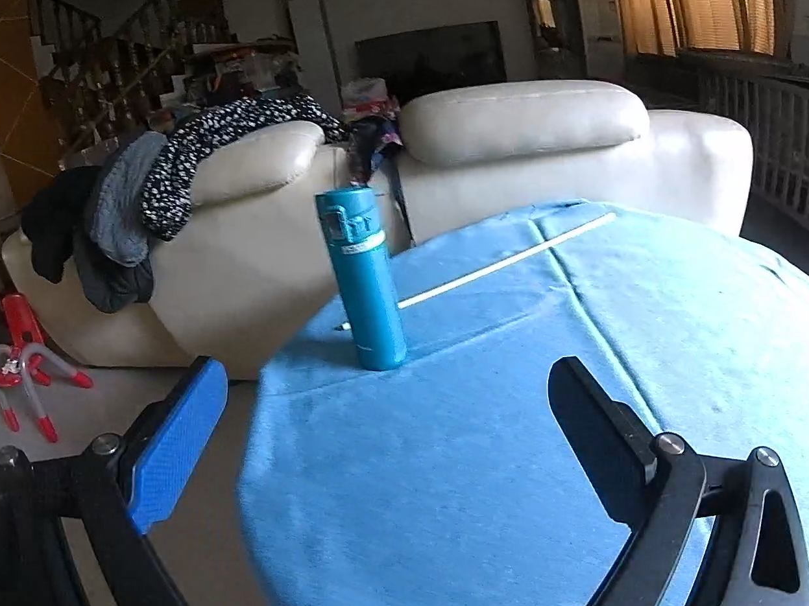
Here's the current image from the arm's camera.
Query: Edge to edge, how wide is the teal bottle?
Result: 0.060 m
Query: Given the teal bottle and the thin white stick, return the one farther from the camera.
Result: The thin white stick
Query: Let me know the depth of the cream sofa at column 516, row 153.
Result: 0.730 m
